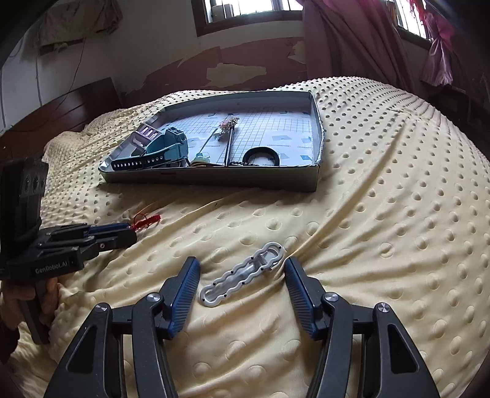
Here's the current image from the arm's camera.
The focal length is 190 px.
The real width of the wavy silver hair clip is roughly 0.013m.
